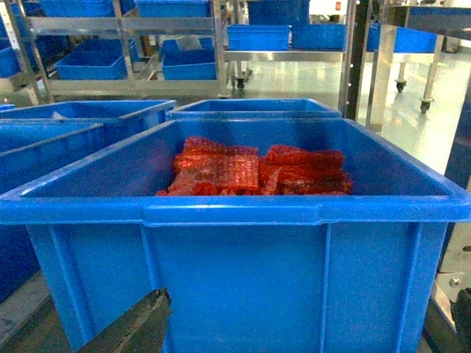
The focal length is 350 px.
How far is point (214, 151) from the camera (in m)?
0.642
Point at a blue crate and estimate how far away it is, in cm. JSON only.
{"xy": [237, 282], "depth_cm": 27.0}
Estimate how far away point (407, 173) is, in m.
0.354
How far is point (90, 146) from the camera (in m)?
0.611
